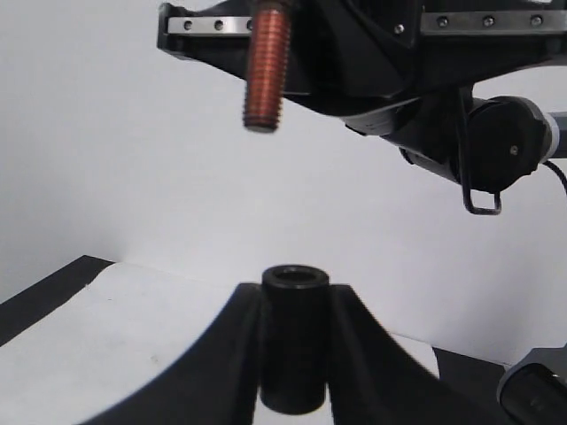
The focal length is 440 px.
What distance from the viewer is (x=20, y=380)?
0.53m

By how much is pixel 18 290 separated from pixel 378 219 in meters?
0.73

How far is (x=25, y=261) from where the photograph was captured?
860 mm

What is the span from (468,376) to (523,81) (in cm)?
44.3

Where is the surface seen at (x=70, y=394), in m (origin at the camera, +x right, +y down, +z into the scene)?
(-0.251, 0.236, 0.518)

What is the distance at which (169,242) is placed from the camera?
0.78m

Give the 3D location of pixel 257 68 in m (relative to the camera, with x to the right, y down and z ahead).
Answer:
(-0.007, -0.034, 0.119)

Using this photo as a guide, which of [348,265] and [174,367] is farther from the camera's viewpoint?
[348,265]

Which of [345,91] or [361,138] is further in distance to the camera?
[361,138]

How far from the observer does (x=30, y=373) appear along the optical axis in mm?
540

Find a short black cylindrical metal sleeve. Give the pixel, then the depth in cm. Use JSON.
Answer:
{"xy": [296, 351], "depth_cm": 10.3}

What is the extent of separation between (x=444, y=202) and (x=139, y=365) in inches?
19.33

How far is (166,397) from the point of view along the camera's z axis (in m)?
0.07

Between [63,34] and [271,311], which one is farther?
[63,34]

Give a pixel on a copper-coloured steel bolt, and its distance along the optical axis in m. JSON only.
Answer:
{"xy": [263, 66], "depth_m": 0.118}

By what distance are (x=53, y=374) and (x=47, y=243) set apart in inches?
14.12

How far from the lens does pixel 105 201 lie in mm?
776

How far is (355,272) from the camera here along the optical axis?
2.414 ft

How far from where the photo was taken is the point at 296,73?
0.17 meters
